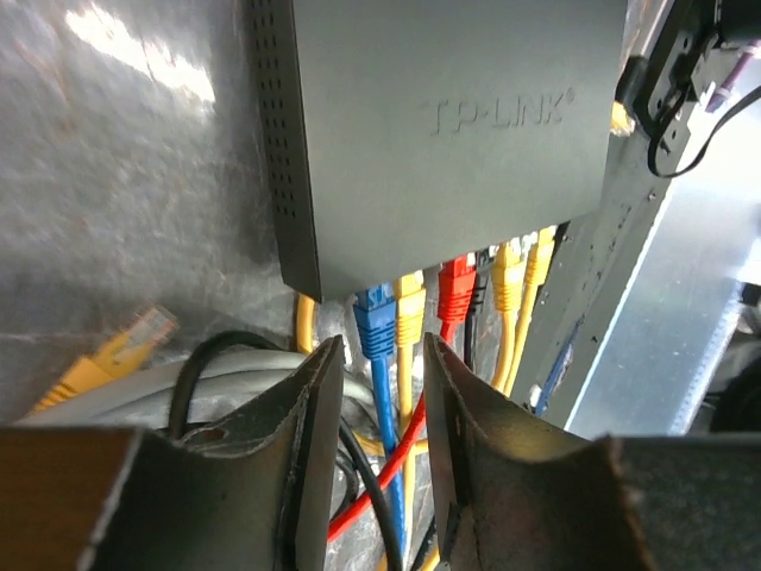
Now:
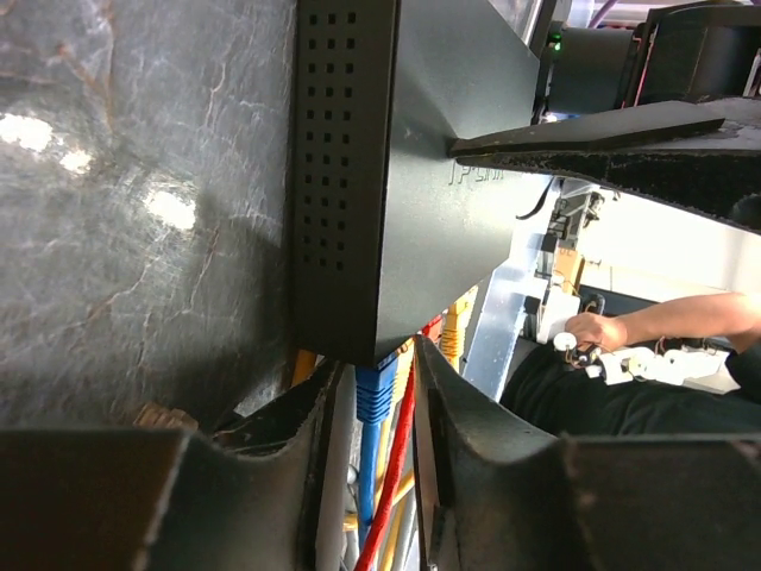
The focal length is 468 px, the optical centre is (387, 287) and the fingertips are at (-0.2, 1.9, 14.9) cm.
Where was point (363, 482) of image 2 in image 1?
[380, 406]
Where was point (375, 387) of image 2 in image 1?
[367, 325]
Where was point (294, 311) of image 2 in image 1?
[277, 246]
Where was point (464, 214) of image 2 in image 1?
[473, 164]
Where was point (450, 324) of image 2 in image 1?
[497, 277]
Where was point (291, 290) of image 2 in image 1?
[276, 230]
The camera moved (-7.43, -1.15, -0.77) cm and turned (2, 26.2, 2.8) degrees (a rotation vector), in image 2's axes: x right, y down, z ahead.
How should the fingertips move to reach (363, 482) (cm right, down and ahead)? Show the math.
Same point in image 1: (380, 406)
Lens distortion: small
Without the rotation = (380, 406) rotated by (-2, -26.2, -2.8) degrees = (154, 445)
Parallax in x = 154 - 363 = -209 px
Pixels from centre = 154 - 387 = -233 px
Depth = (focal length * move right - pixels from centre * move ahead) / parallax = (468 * (-7.43) - (-233) * (-0.77)) / (-209) = (-3477.24 - 179.41) / (-209) = -3656.65 / (-209) = 17.5 cm
Right of the camera = (x - centre x) * depth / focal length = (363 - 387) * 17.5 / 468 = -0.9 cm
Down from the camera = (y - centre y) * depth / focal length = (482 - 287) * 17.5 / 468 = 7.3 cm
From the fingertips = (right, down, depth) - fingertips = (-0.9, 7.3, 17.5) - (-0.2, 1.9, 14.9) = (-0.7, 5.4, 2.6) cm
Would closing now pinch that exact spot? no
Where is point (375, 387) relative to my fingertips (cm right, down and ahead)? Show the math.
Same point in image 1: (367, 325)
Lens distortion: small
Without the rotation = (367, 325) rotated by (-2, -26.2, -2.8) degrees = (134, 355)
Parallax in x = 134 - 375 = -241 px
Pixels from centre = 134 - 387 = -253 px
Depth = (focal length * move right - pixels from centre * move ahead) / parallax = (468 * (-7.43) - (-253) * (-0.77)) / (-241) = (-3477.24 - 194.81) / (-241) = -3672.05 / (-241) = 15.2 cm
Right of the camera = (x - centre x) * depth / focal length = (375 - 387) * 15.2 / 468 = -0.4 cm
Down from the camera = (y - centre y) * depth / focal length = (387 - 287) * 15.2 / 468 = 3.2 cm
From the fingertips = (right, down, depth) - fingertips = (-0.4, 3.2, 15.2) - (-0.2, 1.9, 14.9) = (-0.2, 1.3, 0.3) cm
Would closing now pinch that exact spot? maybe
